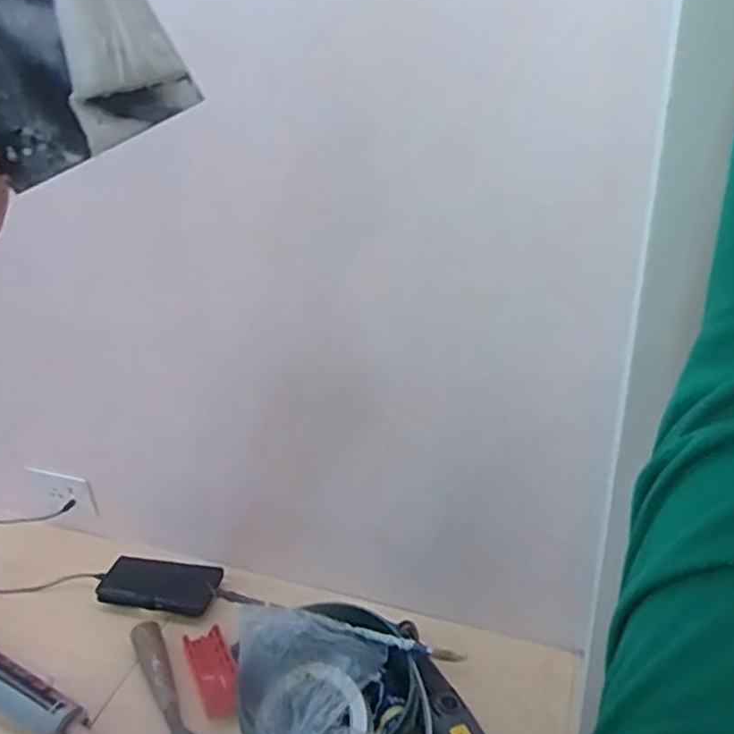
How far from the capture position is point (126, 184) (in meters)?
0.737

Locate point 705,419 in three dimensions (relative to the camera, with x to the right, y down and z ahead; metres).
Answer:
(0.120, 0.019, 0.244)

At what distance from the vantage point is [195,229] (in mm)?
789

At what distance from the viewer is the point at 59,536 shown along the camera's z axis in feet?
3.474

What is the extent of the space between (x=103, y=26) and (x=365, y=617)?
1.833ft

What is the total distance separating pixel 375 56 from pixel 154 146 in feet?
0.804

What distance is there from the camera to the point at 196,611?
0.933 m

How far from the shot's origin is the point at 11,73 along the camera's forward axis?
291 millimetres

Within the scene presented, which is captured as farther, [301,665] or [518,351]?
[518,351]

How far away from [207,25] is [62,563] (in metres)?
0.821

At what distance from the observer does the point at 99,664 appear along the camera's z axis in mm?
875

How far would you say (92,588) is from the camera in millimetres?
972

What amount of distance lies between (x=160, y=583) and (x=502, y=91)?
77.8 cm

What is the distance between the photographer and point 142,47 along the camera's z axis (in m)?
0.305

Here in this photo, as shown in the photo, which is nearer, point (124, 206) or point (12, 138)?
point (12, 138)

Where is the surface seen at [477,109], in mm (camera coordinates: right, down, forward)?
(106, -247, 659)

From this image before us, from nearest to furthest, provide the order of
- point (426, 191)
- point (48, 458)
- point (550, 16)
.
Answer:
point (550, 16) < point (426, 191) < point (48, 458)

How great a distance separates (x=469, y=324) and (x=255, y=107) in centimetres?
32.4

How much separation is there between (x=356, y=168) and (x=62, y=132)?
0.451 m

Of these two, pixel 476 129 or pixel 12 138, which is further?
pixel 476 129

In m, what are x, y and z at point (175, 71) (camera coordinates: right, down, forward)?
(-0.091, -0.141, 0.325)

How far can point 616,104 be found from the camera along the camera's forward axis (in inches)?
23.44

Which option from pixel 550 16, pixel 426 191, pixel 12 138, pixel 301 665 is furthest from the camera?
pixel 426 191
